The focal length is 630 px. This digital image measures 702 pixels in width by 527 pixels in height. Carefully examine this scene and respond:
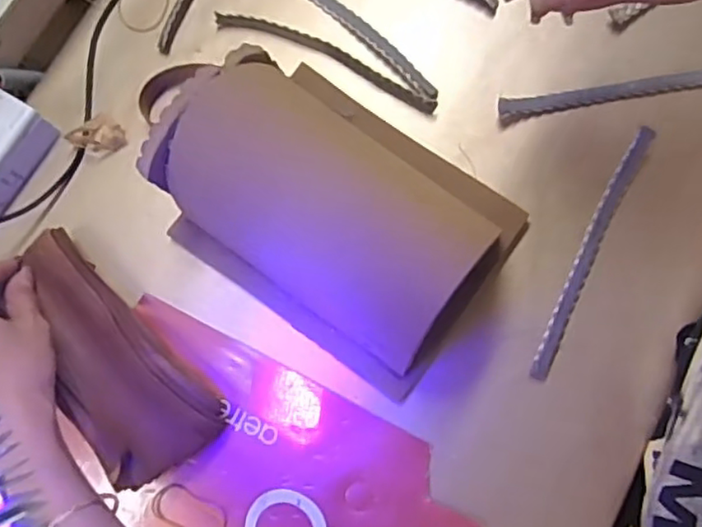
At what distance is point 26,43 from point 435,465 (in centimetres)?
44.6

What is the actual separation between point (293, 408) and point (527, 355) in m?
0.167

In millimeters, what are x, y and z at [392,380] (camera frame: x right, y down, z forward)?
(29, 81, 436)

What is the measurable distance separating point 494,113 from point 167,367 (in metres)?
0.295

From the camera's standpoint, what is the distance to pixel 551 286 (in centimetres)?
44.5

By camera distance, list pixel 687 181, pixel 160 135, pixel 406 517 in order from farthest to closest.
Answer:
pixel 687 181 > pixel 406 517 > pixel 160 135

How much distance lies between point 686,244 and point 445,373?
201 millimetres

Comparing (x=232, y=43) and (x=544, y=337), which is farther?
(x=232, y=43)

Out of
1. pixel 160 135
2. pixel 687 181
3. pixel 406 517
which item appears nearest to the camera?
pixel 160 135

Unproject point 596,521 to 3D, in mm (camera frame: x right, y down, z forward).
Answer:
(158, 166, 407)

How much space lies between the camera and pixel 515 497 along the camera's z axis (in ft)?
1.365

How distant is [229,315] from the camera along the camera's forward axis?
0.462 meters

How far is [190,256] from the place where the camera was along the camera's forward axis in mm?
471

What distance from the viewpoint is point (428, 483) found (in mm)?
425

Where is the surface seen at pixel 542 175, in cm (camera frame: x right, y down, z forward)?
(14.2, -6.5, 46.9)

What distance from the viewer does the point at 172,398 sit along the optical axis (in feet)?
1.369

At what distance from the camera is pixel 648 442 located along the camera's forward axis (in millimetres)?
416

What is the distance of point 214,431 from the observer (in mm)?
424

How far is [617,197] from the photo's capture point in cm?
44.8

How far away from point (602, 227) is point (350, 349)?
198 mm

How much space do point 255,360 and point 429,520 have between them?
0.160 metres

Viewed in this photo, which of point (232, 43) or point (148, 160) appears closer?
point (148, 160)

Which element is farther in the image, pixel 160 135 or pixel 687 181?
pixel 687 181
